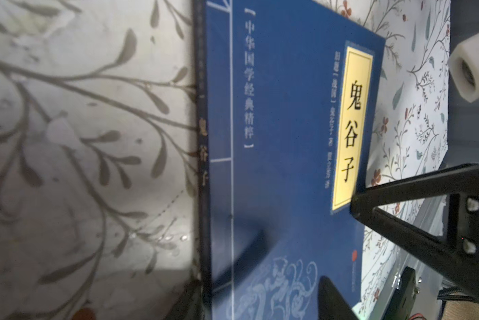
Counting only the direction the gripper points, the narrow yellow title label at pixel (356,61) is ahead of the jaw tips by 8.8 cm.
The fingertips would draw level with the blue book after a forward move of 4.6 cm.
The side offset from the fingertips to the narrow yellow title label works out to 6.1 cm to the right.
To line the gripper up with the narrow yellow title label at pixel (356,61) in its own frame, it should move 6.1 cm to the right and 7.5 cm up.
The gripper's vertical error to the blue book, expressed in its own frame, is 7.8 cm up.
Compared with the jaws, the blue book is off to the right.
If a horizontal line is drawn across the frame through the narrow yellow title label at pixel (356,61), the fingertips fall below it.
